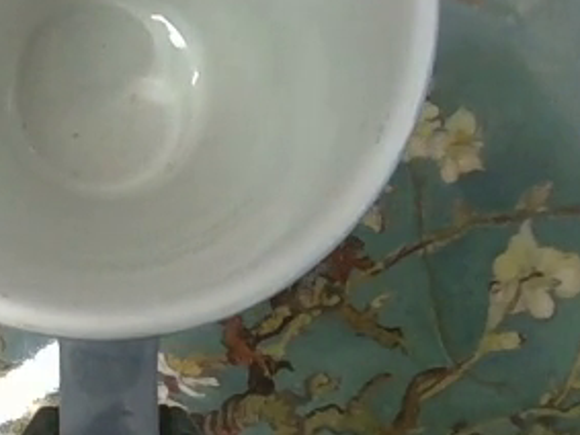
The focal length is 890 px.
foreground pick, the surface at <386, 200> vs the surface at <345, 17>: The surface at <345, 17>
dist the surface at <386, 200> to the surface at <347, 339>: 3.4 cm
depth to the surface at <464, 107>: 21.7 cm
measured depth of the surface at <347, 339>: 21.5 cm
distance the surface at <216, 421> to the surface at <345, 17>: 12.6 cm
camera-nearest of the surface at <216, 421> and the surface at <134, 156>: The surface at <134, 156>
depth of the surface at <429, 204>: 21.6 cm
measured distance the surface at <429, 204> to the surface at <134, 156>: 9.3 cm
